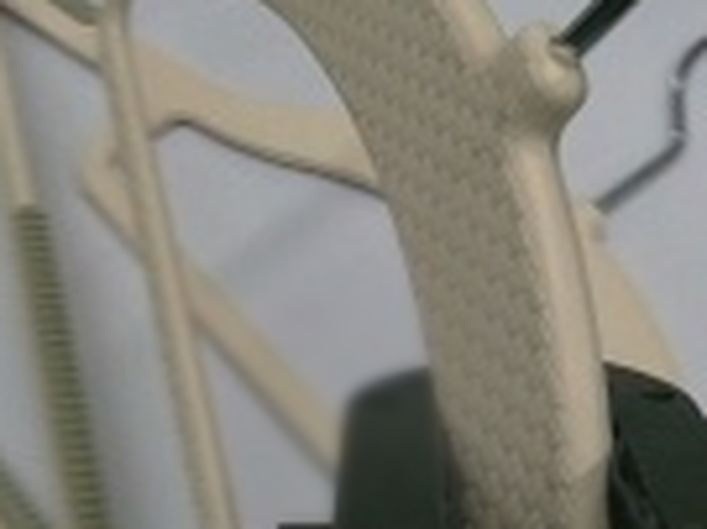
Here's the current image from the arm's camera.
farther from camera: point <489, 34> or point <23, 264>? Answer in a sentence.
Of point <489, 34> and point <23, 264>, the one sitting further away is point <23, 264>.
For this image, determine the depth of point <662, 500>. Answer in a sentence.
The z-distance from the camera to point <662, 500> is 0.078 m.
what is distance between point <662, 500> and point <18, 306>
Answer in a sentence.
The distance of point <662, 500> from point <18, 306> is about 0.163 m.
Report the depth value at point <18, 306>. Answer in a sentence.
Looking through the camera, point <18, 306> is about 0.218 m away.
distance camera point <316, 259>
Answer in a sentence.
From the viewpoint of this photo, point <316, 259> is 0.226 m away.
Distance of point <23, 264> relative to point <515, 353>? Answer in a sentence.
Point <515, 353> and point <23, 264> sit about 0.157 m from each other.
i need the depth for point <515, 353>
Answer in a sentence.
From where the picture was taken, point <515, 353> is about 0.085 m away.
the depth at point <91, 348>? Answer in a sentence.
The photo places point <91, 348> at a depth of 0.213 m.
